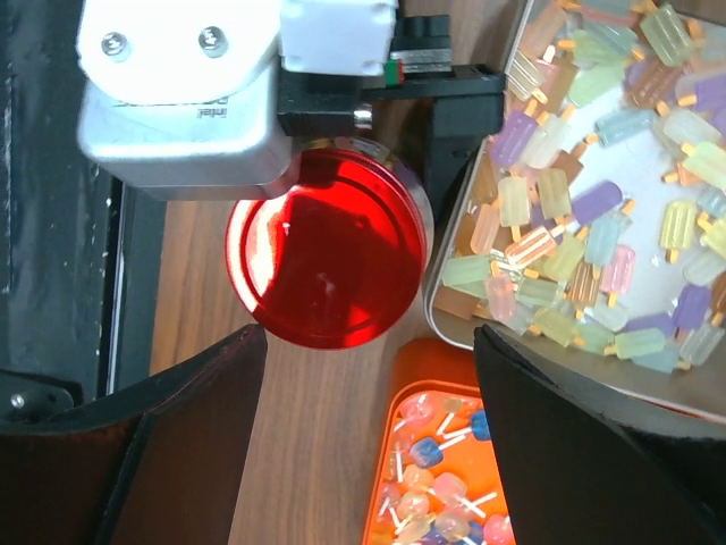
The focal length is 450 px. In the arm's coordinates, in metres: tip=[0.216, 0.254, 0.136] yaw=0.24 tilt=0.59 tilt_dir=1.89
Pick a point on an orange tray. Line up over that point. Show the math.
Orange tray: pixel (432, 368)
Going straight down, the gripper lands at: (368, 333)
Error right in the image ≈ 0.031 m
Error up in the image ≈ -0.058 m
Image right, in the arm's axes = (cos(yaw), sin(yaw)) = (cos(0.24), sin(0.24)) = (0.971, 0.238)
Image up, in the arm's axes = (-sin(yaw), cos(yaw)) = (-0.238, 0.971)
Move = error right · image right + error up · image up = 0.031 · (0.971, 0.238) + (-0.058) · (-0.238, 0.971) = (0.044, -0.049) m
New position = tip + move = (0.216, 0.254) + (0.044, -0.049) = (0.260, 0.205) m
Length of the move = √(0.044² + (-0.049)²) = 0.066 m
Already lined up (within 0.02 m)? 0.066 ≥ 0.02, so no
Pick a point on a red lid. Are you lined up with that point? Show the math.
Red lid: pixel (326, 258)
Going straight down, the gripper lands at: (368, 333)
Error right in the image ≈ -0.012 m
Error up in the image ≈ 0.027 m
Image right, in the arm's axes = (cos(yaw), sin(yaw)) = (cos(0.24), sin(0.24)) = (0.971, 0.238)
Image up, in the arm's axes = (-sin(yaw), cos(yaw)) = (-0.238, 0.971)
Move = error right · image right + error up · image up = -0.012 · (0.971, 0.238) + 0.027 · (-0.238, 0.971) = (-0.018, 0.023) m
New position = tip + move = (0.216, 0.254) + (-0.018, 0.023) = (0.198, 0.277) m
Length of the move = √((-0.018)² + 0.023²) = 0.029 m
Lined up (within 0.02 m)? 0.029 ≥ 0.02, so no
